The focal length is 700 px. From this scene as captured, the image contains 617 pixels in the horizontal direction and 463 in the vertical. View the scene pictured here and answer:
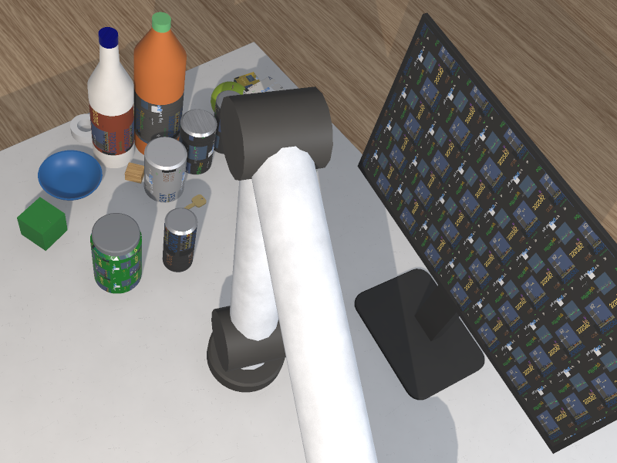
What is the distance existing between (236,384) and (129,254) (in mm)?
268

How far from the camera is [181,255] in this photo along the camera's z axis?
1.186 meters

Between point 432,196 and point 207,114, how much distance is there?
453 millimetres

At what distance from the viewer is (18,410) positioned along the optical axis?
1.065 metres

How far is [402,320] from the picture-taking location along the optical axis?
126.9 centimetres

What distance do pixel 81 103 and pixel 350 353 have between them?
187.5 centimetres

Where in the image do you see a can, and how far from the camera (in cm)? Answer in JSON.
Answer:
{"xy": [179, 239], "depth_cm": 114.3}

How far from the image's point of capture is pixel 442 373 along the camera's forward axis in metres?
1.230

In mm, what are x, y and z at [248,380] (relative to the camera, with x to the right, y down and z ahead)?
(-96, 238, 1126)

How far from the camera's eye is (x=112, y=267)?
43.80 inches

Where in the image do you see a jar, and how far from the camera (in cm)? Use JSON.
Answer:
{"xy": [116, 253], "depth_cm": 108.3}

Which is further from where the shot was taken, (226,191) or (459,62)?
(226,191)

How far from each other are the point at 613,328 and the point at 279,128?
1.549 ft

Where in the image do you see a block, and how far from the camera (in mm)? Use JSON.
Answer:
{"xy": [134, 173], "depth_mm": 1306}

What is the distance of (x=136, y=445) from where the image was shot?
1.072 meters

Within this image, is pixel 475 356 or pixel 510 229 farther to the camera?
pixel 475 356

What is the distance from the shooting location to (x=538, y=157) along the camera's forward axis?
0.870 meters

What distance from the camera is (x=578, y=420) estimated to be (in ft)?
3.175

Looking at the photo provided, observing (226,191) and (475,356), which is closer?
(475,356)

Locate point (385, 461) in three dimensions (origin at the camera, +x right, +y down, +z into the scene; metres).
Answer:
(0.124, 0.373, 1.137)
